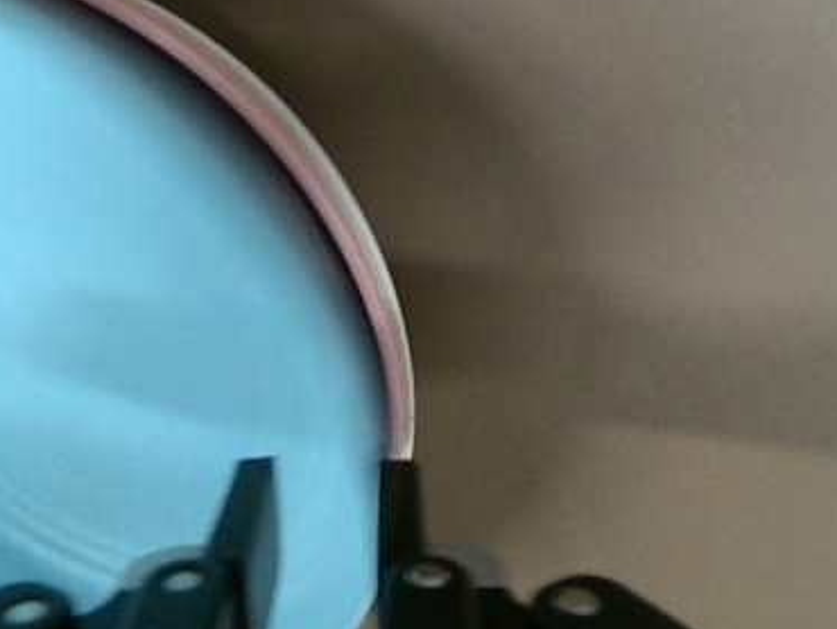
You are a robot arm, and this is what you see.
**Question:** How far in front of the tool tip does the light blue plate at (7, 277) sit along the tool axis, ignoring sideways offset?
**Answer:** 4.5 centimetres.

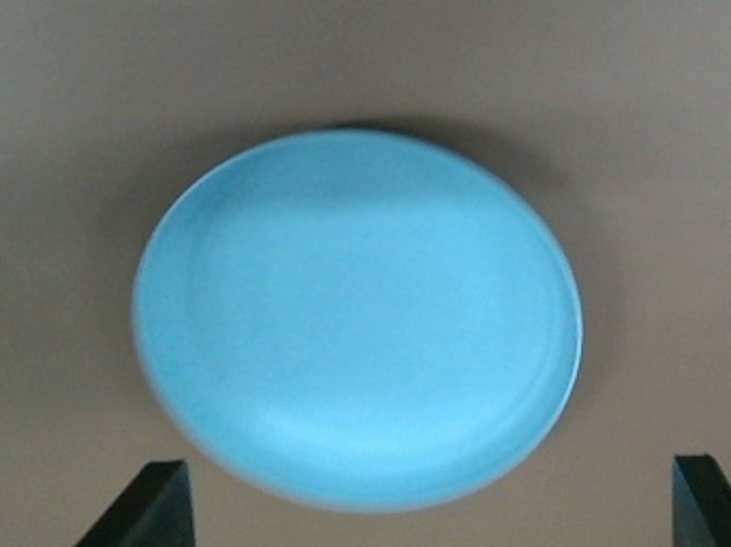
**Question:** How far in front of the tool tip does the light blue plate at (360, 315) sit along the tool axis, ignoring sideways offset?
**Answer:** 22.4 centimetres.

